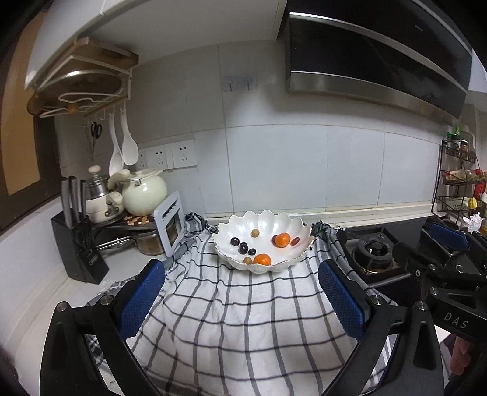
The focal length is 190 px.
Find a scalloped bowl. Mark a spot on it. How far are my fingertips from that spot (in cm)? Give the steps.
Where the fingertips would meet: pixel (240, 255), depth ≈ 13.1 cm
Scalloped bowl: pixel (269, 224), depth ≈ 63.2 cm
Ahead = object depth − fingertip depth = 63.2 − 13.1 = 50.1 cm
Right of the fingertips ≈ 9.8 cm
Down from the fingertips ≈ 2.7 cm
Straight-line distance = √(ahead² + right² + down²) = √(50.1² + 9.8² + 2.7²) = 51.1 cm
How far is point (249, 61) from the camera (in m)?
0.466
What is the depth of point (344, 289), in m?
0.079
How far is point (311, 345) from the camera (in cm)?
25.6
